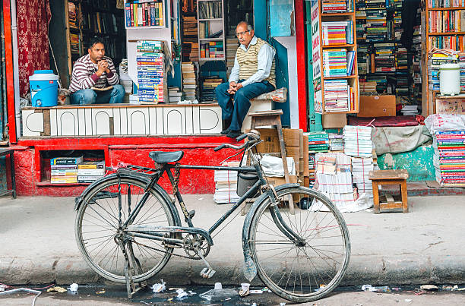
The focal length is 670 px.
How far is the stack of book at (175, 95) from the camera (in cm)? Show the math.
Edges: (175, 86), (175, 102)
Actual span ≈ 22.1 cm
Span in pixels = 102 - 86 = 16 px
Depth = focal length × actual span / span in pixels = 670 × 22.1 / 16 = 925.4 cm
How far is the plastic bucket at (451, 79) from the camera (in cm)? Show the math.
Edges: (449, 63), (450, 95)
Actual span ≈ 39.7 cm
Span in pixels = √((450 - 449)² + (95 - 63)²) = 32 px
Depth = focal length × actual span / span in pixels = 670 × 39.7 / 32 = 831.2 cm
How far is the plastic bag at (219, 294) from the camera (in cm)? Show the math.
Edges: (199, 296), (238, 293)
Actual span ≈ 30.5 cm
Span in pixels = √((238 - 199)² + (296 - 293)²) = 39 px
Depth = focal length × actual span / span in pixels = 670 × 30.5 / 39 = 524.0 cm
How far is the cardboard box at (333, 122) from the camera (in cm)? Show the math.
Edges: (321, 121), (347, 120)
Actual span ≈ 32.0 cm
Span in pixels = √((347 - 321)² + (121 - 120)²) = 26 px
Depth = focal length × actual span / span in pixels = 670 × 32.0 / 26 = 824.6 cm
